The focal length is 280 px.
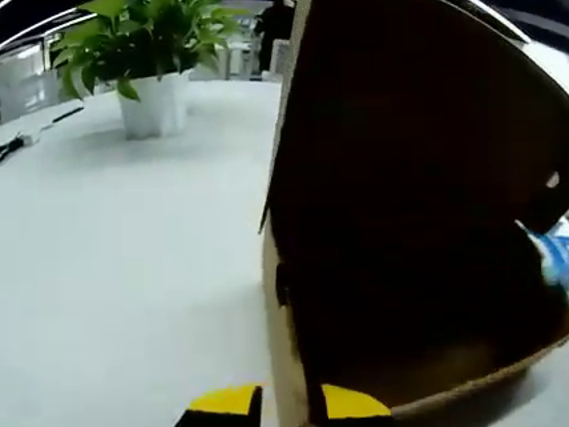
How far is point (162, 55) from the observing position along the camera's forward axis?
40.1cm

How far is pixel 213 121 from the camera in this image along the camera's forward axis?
567 mm

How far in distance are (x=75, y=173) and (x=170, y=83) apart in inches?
9.05

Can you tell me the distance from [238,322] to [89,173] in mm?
358

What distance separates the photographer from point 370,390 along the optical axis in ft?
0.58

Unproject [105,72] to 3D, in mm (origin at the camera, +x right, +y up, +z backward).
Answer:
(-317, 268, -389)

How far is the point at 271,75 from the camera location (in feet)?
6.40

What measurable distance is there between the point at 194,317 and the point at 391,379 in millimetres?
172

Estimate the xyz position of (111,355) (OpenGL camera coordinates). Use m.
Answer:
(-0.142, -0.108, -0.175)

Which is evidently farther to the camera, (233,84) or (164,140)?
(233,84)

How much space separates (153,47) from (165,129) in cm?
17.6

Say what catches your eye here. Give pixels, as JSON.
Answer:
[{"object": "cardboard shoe box", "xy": [408, 240]}]

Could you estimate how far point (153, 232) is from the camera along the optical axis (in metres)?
0.29

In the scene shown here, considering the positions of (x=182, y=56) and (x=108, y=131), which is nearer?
(x=182, y=56)

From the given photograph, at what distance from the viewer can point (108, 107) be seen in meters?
0.68

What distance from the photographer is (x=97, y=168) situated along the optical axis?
1.282 feet

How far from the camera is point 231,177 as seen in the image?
1.295ft

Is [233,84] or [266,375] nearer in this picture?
[266,375]
